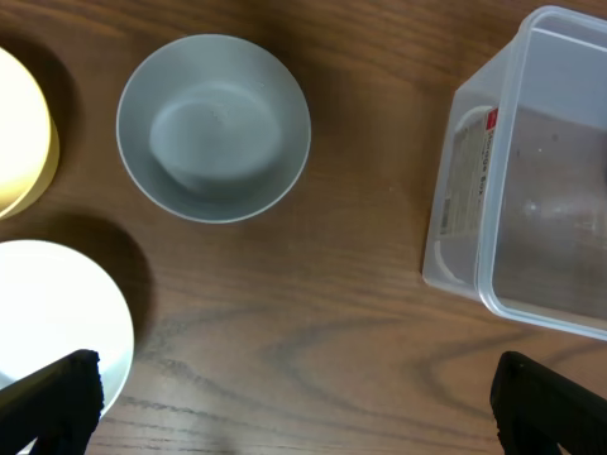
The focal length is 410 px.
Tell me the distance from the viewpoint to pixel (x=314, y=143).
0.313 metres
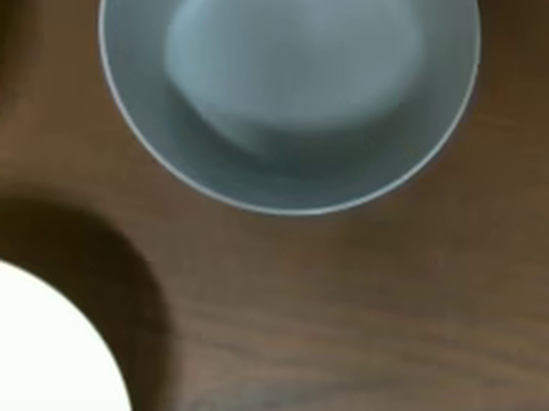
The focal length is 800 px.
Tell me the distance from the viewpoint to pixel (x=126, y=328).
0.301 metres
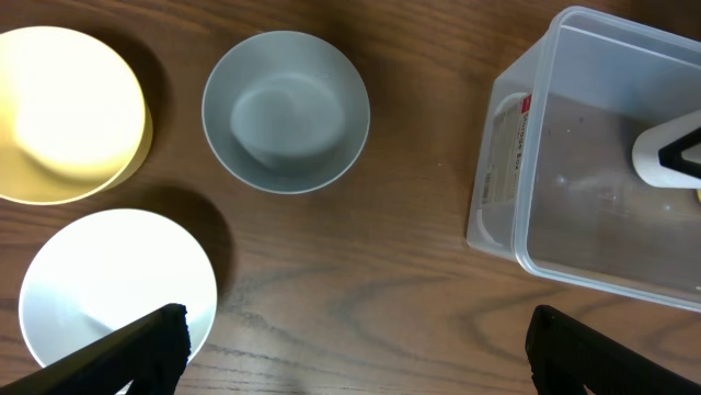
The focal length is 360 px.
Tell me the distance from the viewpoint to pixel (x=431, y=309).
0.310 metres
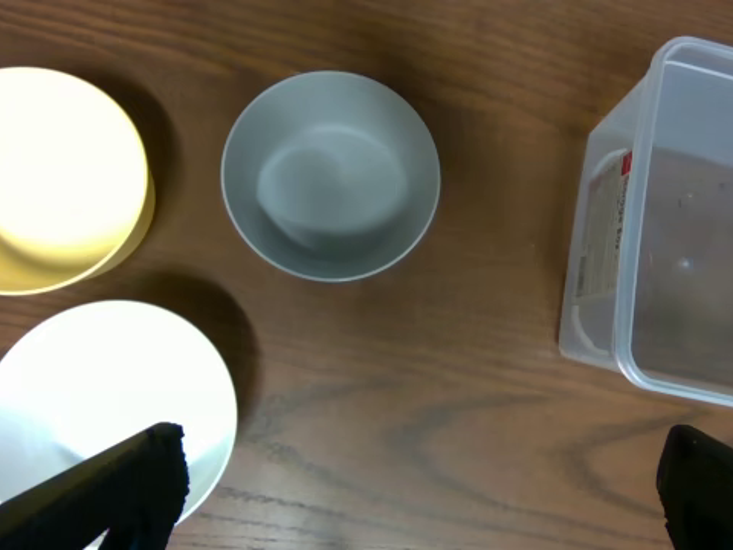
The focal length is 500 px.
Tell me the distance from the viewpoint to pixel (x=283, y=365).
0.309 metres
